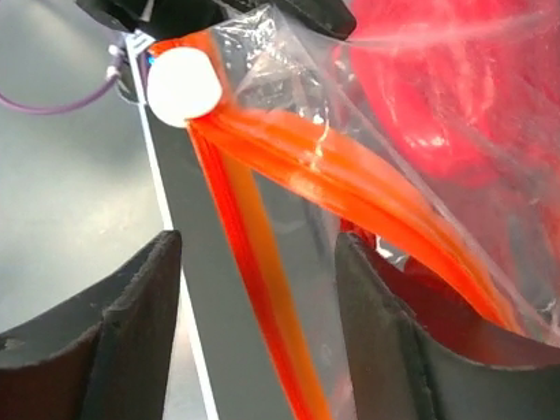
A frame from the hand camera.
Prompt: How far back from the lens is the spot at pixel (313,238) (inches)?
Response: Approx. 15.4 in

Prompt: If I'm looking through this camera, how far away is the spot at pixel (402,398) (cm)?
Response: Approx. 7.9 cm

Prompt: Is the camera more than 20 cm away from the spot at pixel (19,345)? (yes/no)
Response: No

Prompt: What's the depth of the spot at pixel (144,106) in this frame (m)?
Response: Approx. 0.499 m

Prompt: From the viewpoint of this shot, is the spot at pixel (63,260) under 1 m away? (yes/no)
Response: Yes

